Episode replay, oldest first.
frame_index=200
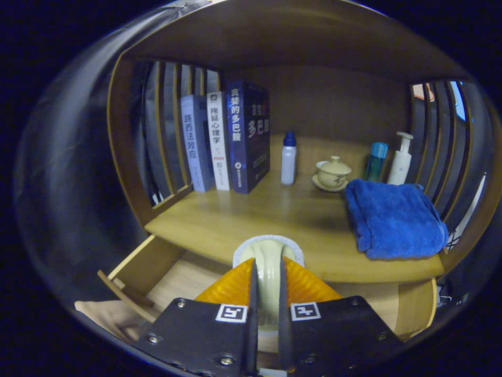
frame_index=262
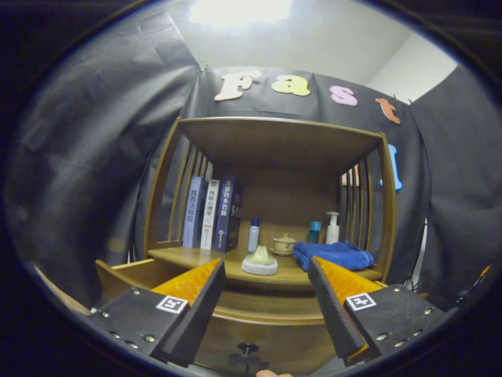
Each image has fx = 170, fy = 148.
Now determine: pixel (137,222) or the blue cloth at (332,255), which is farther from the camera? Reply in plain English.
Between pixel (137,222) and the blue cloth at (332,255), the one lying at greater depth is pixel (137,222).
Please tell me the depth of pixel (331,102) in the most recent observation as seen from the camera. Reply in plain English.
The scene depth at pixel (331,102) in the most recent observation is 31.3 in.
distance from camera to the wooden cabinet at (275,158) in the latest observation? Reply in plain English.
Judging by eye, the wooden cabinet at (275,158) in the latest observation is 23.1 in from the camera.
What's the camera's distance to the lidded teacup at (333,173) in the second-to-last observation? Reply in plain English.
Relative to the camera, the lidded teacup at (333,173) in the second-to-last observation sits at a depth of 13.2 in.
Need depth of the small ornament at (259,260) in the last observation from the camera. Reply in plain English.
The range from the camera to the small ornament at (259,260) in the last observation is 12.3 in.
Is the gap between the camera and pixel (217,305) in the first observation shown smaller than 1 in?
No
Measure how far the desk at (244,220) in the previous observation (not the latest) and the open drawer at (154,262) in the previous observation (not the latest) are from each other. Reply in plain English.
From the desk at (244,220) in the previous observation (not the latest) to the open drawer at (154,262) in the previous observation (not the latest) it is 8.1 in.
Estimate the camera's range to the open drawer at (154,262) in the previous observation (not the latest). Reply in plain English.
Seen from the camera, the open drawer at (154,262) in the previous observation (not the latest) lies at a depth of 10.4 in.
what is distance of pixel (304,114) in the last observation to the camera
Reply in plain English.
Pixel (304,114) in the last observation has a depth from the camera of 30.5 in.
